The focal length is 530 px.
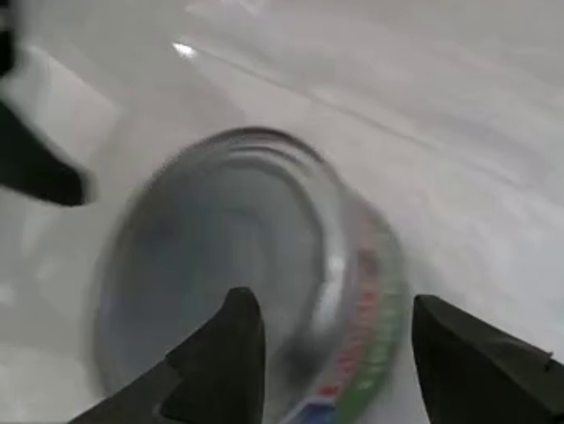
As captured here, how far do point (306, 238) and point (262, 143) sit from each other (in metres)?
0.03

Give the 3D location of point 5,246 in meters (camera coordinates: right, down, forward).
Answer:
(-0.147, 0.018, 0.282)

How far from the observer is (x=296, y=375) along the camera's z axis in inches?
4.43

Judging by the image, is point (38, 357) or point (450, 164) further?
point (38, 357)

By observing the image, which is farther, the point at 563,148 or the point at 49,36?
the point at 49,36

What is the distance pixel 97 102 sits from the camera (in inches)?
11.20

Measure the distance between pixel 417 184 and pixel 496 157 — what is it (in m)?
0.02

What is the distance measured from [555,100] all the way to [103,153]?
0.658 feet

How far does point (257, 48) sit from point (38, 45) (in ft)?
0.73

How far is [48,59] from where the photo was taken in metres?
0.35

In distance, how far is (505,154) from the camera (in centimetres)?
14.0

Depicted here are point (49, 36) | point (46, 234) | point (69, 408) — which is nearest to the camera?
point (69, 408)

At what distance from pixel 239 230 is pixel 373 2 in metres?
0.11

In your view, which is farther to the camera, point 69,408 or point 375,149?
point 69,408

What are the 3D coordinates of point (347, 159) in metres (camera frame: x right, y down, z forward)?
(0.021, -0.017, 0.171)

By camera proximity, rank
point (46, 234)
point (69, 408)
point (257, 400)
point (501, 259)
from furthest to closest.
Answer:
point (46, 234)
point (69, 408)
point (501, 259)
point (257, 400)

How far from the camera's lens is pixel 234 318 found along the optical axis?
0.09 meters

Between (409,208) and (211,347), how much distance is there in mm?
88

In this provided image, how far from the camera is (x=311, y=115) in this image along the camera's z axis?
0.616ft

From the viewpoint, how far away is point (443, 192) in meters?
0.15

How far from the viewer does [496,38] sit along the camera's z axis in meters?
0.16

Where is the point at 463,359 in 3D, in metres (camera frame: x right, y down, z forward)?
(0.028, 0.022, 0.080)

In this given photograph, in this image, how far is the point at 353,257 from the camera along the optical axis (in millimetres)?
120
